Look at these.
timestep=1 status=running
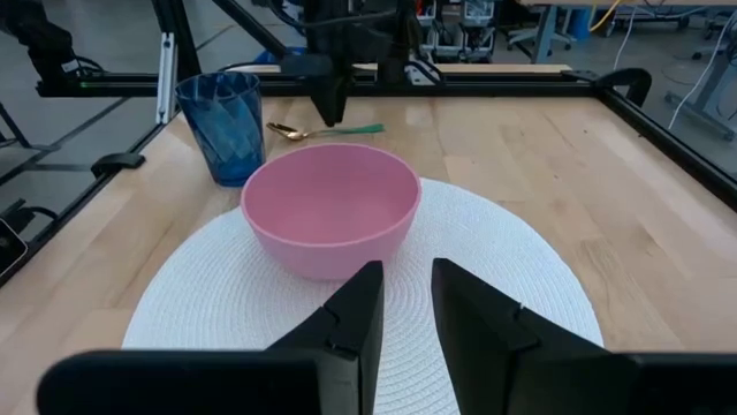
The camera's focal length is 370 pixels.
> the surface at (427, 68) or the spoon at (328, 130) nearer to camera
spoon at (328, 130)
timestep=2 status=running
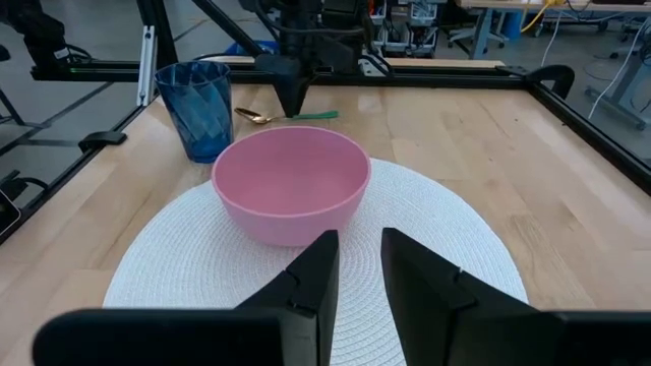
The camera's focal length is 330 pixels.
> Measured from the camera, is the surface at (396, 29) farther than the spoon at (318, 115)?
Yes.
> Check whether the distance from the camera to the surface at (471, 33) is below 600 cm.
Yes.
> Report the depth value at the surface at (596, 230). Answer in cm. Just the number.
35.2
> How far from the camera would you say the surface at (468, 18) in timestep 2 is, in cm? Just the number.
341.7
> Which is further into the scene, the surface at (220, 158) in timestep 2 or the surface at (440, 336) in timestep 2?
surface at (220, 158) in timestep 2
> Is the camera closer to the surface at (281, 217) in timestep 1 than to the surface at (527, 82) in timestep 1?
Yes.
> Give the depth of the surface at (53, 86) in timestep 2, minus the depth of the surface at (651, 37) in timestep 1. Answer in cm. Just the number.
-124.8
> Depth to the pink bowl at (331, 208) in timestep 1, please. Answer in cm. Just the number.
38.8
